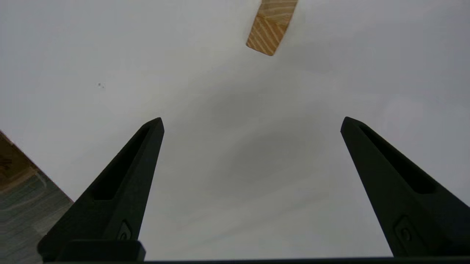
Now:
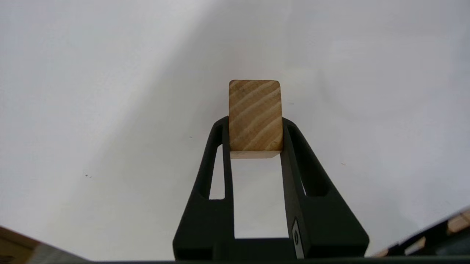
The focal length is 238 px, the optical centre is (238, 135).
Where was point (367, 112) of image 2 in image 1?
[399, 100]
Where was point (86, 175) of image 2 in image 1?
[98, 83]
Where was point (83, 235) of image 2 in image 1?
[65, 155]
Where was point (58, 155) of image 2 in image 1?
[80, 51]
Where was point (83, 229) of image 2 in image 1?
[68, 147]
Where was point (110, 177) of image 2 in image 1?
[122, 93]
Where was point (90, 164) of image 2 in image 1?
[108, 72]
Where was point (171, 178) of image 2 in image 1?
[184, 113]
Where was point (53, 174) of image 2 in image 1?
[64, 72]
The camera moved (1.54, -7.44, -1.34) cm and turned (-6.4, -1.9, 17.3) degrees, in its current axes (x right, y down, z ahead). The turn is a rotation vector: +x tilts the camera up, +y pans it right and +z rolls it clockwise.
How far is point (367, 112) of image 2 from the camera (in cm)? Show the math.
In image 1: (399, 100)
Lens distortion: small
With the camera's turn undone = (399, 100) rotated by (6.4, 1.9, -17.3) degrees = (394, 21)
Disparity in y = 21 - 112 = -91 px
Pixels from centre = 21 - 135 = -114 px
Depth = (focal length · move down - pixels from centre · move ahead) / disparity = (238 · (-7.44) - (-114) · (-1.34)) / (-91) = (-1770.72 - 152.76) / (-91) = -1923.48 / (-91) = 21.1 cm
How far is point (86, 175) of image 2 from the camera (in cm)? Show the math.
In image 1: (98, 83)
Lens distortion: small
With the camera's turn undone = (98, 83) rotated by (6.4, 1.9, -17.3) degrees = (93, 100)
Disparity in y = 100 - 175 = -75 px
Pixels from centre = 100 - 135 = -35 px
Depth = (focal length · move down - pixels from centre · move ahead) / disparity = (238 · (-7.44) - (-35) · (-1.34)) / (-75) = (-1770.72 - 46.9) / (-75) = -1817.62 / (-75) = 24.2 cm
